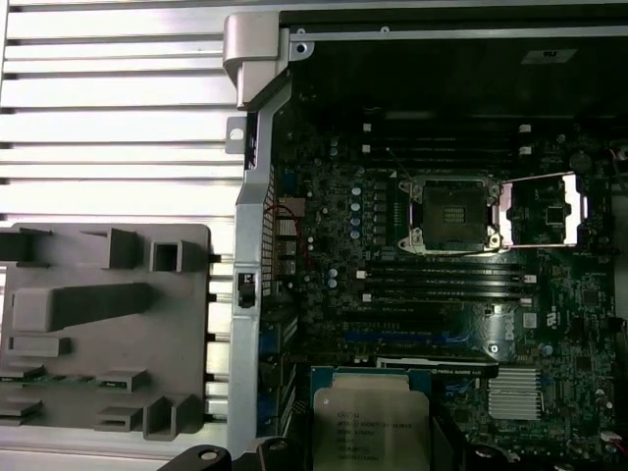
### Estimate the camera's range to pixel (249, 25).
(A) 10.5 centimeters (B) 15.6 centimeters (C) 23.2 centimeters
(C) 23.2 centimeters

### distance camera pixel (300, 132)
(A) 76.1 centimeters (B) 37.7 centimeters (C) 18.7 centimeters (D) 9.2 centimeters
(B) 37.7 centimeters

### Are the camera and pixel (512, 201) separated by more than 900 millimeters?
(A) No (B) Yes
(A) No

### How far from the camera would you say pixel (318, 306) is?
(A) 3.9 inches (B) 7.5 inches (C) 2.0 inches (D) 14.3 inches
(D) 14.3 inches

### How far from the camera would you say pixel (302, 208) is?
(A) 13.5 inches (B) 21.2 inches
(A) 13.5 inches

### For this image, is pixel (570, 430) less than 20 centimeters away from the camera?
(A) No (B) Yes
(A) No

